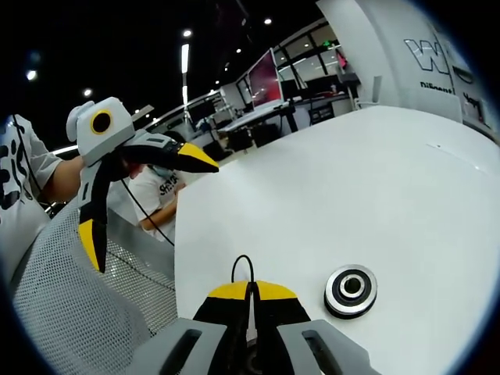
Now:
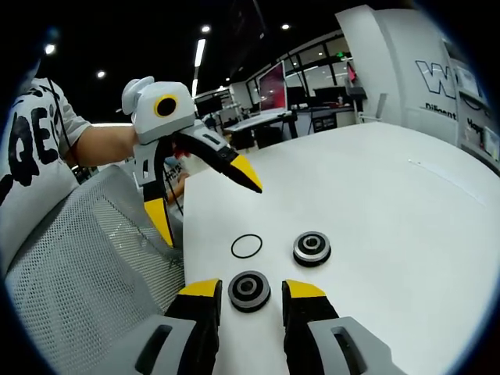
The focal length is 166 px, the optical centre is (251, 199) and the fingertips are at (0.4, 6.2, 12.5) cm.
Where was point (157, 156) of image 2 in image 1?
[99, 176]
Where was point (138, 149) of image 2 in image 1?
[85, 172]
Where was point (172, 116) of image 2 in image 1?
[110, 131]
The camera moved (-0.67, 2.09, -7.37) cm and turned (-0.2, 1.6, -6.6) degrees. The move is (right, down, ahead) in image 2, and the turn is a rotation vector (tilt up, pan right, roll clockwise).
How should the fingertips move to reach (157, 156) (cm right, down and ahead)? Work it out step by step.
In image 1: (99, 176)
Lens distortion: too large to triangulate
Depth by eye ≈ 16.9 cm
Right of the camera ≈ -11.1 cm
Down from the camera ≈ -5.1 cm
From the fingertips = (right, down, depth) - fingertips = (-11.1, -5.1, 16.9) - (0.4, 6.2, 12.5) = (-11.5, -11.3, 4.4) cm
Is that point where the fingertips would close? no
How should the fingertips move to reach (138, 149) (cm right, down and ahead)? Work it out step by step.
In image 1: (85, 172)
Lens distortion: too large to triangulate
Depth by eye ≈ 15.8 cm
Right of the camera ≈ -13.4 cm
Down from the camera ≈ -5.9 cm
From the fingertips = (right, down, depth) - fingertips = (-13.4, -5.9, 15.8) - (0.4, 6.2, 12.5) = (-13.8, -12.1, 3.3) cm
Is that point where the fingertips would close? no
